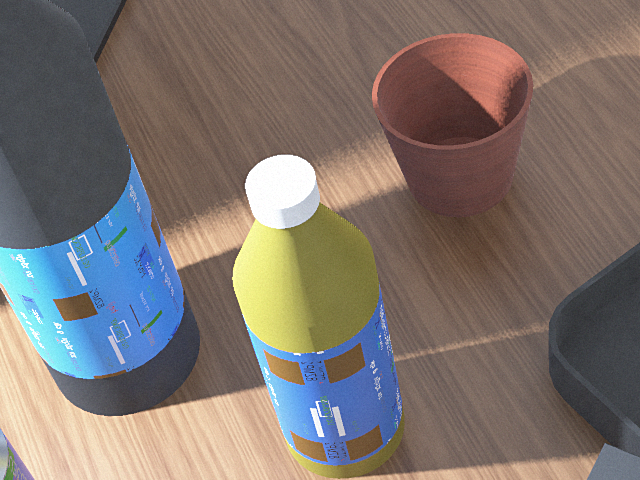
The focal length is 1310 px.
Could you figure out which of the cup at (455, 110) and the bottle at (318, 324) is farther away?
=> The more distant is the cup.
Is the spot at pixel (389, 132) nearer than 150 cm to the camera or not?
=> Yes
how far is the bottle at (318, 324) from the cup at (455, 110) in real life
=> roughly 27.0 cm
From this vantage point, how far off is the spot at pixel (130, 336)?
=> I'd say 68.7 cm.
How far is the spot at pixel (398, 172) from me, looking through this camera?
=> Roughly 81.9 cm.
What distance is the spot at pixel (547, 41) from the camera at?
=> Approximately 87.0 cm.
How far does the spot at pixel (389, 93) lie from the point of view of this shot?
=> Around 77.5 cm.
